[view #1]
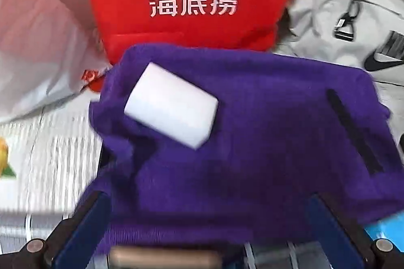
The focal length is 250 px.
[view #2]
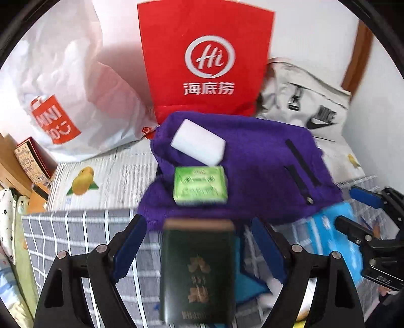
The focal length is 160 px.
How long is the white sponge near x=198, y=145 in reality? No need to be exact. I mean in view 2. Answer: Approximately 9 centimetres
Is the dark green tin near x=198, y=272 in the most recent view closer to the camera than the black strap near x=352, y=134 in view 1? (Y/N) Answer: Y
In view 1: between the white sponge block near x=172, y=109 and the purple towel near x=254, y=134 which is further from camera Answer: The purple towel
